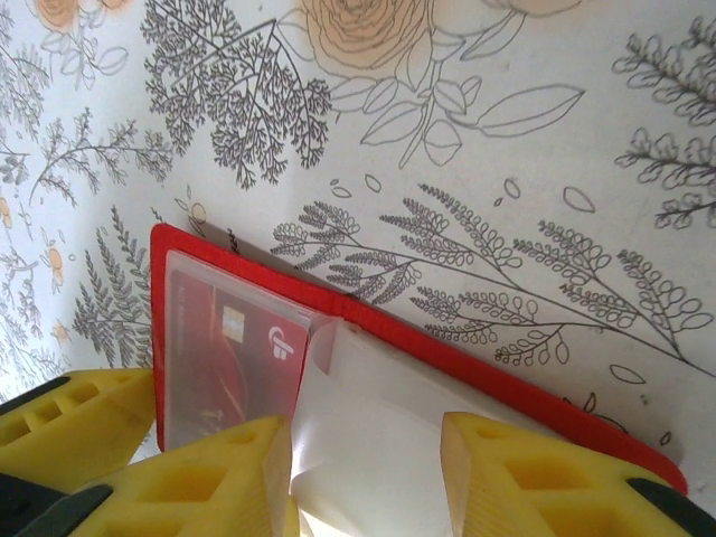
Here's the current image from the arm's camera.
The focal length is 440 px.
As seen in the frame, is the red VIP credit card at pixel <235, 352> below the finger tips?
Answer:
no
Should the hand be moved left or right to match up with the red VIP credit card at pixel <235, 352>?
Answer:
left
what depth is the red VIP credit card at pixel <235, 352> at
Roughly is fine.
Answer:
139 millimeters
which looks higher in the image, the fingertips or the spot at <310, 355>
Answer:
the spot at <310, 355>
